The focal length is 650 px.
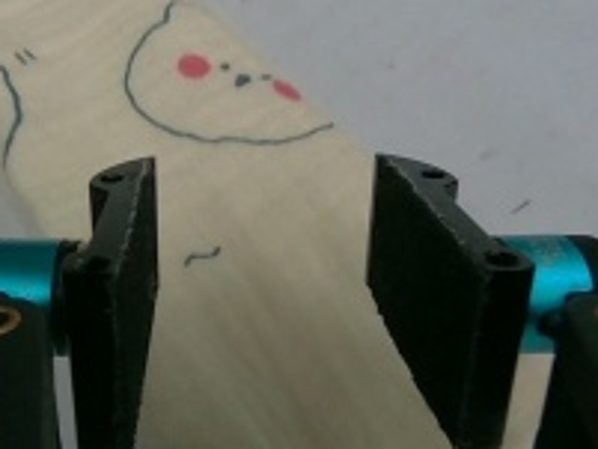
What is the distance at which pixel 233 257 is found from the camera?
0.11 metres

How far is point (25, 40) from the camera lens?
171mm

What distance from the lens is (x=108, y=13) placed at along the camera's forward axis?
0.16 m

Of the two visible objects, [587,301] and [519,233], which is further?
[519,233]

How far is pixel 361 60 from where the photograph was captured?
0.17 m

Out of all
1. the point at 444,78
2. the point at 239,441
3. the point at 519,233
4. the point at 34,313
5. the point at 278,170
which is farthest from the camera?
the point at 444,78

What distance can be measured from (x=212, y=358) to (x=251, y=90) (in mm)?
60

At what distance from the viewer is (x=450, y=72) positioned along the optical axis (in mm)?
166

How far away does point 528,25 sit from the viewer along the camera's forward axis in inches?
6.73

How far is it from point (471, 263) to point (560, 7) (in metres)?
0.12

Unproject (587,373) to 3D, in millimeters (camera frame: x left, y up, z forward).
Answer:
(-26, -14, 65)

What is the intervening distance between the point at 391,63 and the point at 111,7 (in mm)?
75

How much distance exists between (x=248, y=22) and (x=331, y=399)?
0.12 m

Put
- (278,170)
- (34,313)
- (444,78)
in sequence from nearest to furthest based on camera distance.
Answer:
(34,313) < (278,170) < (444,78)

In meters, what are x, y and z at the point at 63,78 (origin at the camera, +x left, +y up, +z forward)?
(0.060, 0.037, 0.157)

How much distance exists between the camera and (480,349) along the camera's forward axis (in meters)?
0.07

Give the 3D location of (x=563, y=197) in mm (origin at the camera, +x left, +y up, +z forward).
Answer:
(-56, 6, 148)

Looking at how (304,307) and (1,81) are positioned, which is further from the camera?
(1,81)

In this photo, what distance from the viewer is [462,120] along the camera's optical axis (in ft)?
0.52

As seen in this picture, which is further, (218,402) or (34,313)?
(218,402)

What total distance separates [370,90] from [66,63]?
0.08 m

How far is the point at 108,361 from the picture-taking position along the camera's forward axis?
0.07 metres

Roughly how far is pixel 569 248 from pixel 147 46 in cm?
10.9
